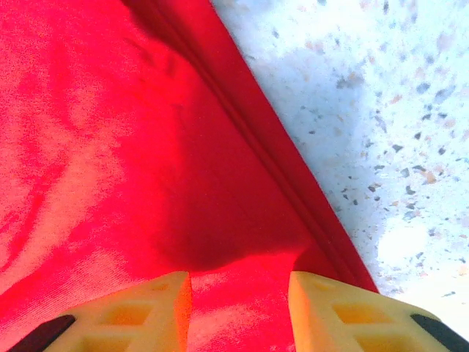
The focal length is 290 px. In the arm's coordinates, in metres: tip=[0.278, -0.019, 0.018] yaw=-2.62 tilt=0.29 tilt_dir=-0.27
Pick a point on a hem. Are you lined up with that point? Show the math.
Hem: pixel (275, 162)
Where the gripper would land: (243, 274)
Gap right in the image ≈ 0.010 m
Gap up in the image ≈ 0.040 m
Image right, in the arm's axes = (cos(yaw), sin(yaw)) = (cos(-2.62), sin(-2.62)) = (-0.867, -0.498)
Image up, in the arm's axes = (-sin(yaw), cos(yaw)) = (0.498, -0.867)
Move = gap right × image right + gap up × image up = 0.010 × (-0.867, -0.498) + 0.040 × (0.498, -0.867) = (0.011, -0.040) m
New position = tip + move = (0.278, -0.019) + (0.011, -0.040) = (0.289, -0.059) m
Distance to move = √(0.011² + (-0.040)²) = 0.041 m
Lined up (within 0.02 m)? 0.041 ≥ 0.02, so no
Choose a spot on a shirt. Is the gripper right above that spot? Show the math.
Shirt: pixel (110, 147)
Where the gripper would land: (243, 274)
Gap right in the image ≈ -0.045 m
Gap up in the image ≈ 0.043 m
Image right, in the arm's axes = (cos(yaw), sin(yaw)) = (cos(-2.62), sin(-2.62)) = (-0.867, -0.498)
Image up, in the arm's axes = (-sin(yaw), cos(yaw)) = (0.498, -0.867)
Move = gap right × image right + gap up × image up = -0.045 × (-0.867, -0.498) + 0.043 × (0.498, -0.867) = (0.060, -0.015) m
New position = tip + move = (0.278, -0.019) + (0.060, -0.015) = (0.338, -0.034) m
Distance to move = √(0.060² + (-0.015)²) = 0.062 m
Lined up (within 0.02 m)? 0.062 ≥ 0.02, so no
